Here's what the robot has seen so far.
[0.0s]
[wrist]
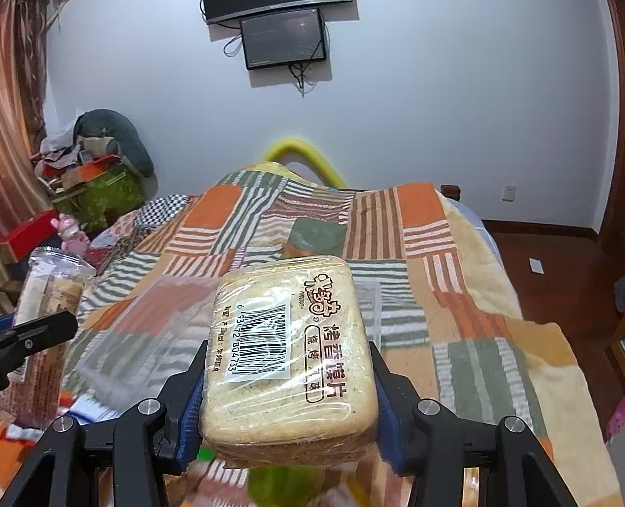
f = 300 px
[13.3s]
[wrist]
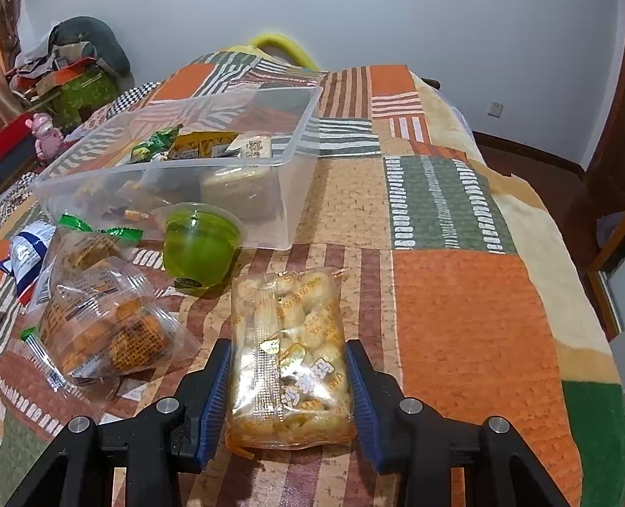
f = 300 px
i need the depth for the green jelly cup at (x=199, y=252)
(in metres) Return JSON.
{"answer_m": 0.168}
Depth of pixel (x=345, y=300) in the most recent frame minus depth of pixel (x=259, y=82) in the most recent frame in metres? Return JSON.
{"answer_m": -0.416}
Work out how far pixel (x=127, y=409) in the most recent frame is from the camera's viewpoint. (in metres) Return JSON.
{"answer_m": 0.116}
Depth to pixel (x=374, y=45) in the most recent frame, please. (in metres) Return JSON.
{"answer_m": 1.273}
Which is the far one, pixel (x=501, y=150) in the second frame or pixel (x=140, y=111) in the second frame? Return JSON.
{"answer": "pixel (x=501, y=150) in the second frame"}
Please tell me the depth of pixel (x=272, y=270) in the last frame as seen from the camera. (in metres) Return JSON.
{"answer_m": 0.193}
